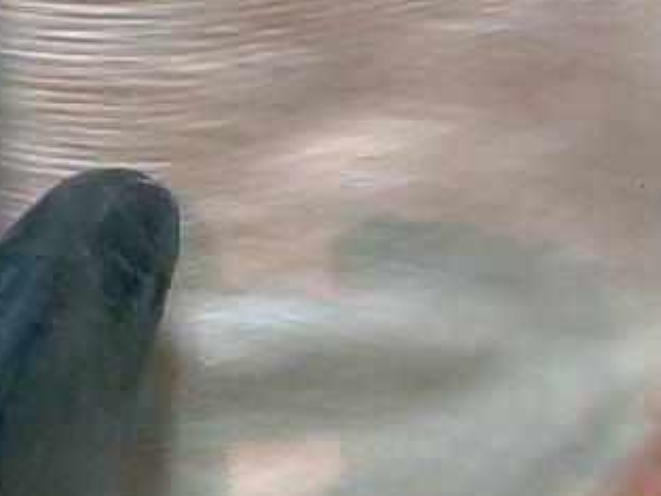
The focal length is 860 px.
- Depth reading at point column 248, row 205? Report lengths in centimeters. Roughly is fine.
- 12 cm
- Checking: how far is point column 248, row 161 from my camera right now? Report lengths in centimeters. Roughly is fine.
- 11 cm
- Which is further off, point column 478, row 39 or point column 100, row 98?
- point column 478, row 39
